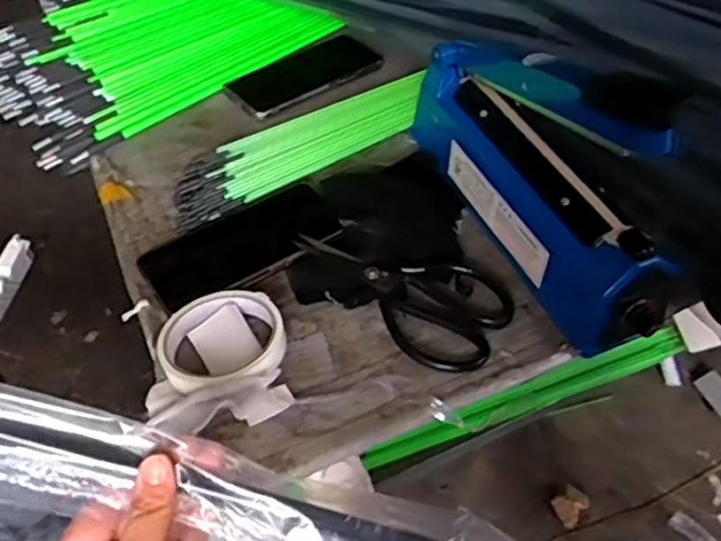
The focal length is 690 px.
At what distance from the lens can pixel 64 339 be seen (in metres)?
1.479

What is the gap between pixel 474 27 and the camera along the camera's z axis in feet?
2.144

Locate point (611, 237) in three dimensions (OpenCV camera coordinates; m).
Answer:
(0.169, -0.022, 0.460)

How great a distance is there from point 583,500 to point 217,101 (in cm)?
85.2

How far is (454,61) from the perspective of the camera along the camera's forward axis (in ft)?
1.951

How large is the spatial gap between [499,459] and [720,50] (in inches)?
31.92

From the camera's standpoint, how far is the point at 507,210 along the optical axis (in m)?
0.542

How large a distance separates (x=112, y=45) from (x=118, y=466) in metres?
0.568

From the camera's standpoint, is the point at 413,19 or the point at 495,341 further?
the point at 413,19

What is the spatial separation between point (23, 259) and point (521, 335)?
2.413 feet

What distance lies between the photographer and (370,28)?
731 mm

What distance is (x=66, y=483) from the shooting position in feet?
1.097

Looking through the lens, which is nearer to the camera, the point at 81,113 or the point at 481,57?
the point at 481,57

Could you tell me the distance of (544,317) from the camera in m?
0.514

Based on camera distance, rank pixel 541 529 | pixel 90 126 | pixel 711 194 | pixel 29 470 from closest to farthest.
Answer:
pixel 29 470, pixel 711 194, pixel 90 126, pixel 541 529

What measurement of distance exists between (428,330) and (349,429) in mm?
99

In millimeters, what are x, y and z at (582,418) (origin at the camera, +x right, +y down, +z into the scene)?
(401, 267, 1240)

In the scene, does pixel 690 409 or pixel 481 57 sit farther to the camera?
pixel 690 409

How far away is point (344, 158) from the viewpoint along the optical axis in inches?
25.19

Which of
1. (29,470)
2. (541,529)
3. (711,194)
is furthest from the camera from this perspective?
(541,529)

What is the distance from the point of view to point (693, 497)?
1125 millimetres

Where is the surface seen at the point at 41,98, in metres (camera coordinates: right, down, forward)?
(-0.316, -0.170, 0.702)

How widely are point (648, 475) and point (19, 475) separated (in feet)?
3.595
